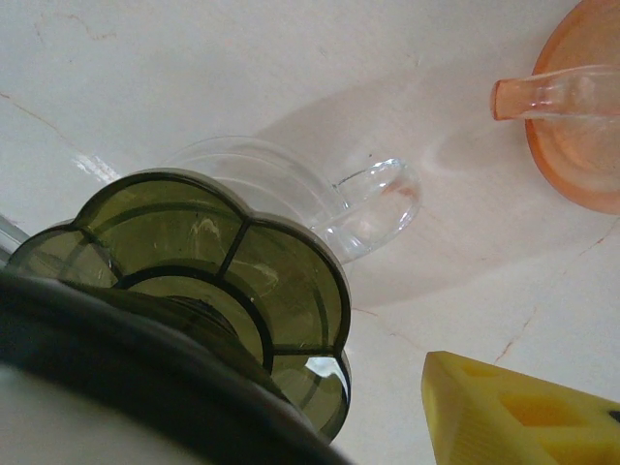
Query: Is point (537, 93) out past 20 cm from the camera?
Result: No
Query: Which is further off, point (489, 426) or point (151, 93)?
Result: Point (151, 93)
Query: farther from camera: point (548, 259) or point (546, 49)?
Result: Point (548, 259)
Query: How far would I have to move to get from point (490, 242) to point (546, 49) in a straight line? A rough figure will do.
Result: 9 cm
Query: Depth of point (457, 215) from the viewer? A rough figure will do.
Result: 19 cm
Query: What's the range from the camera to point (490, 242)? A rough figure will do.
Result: 20 cm
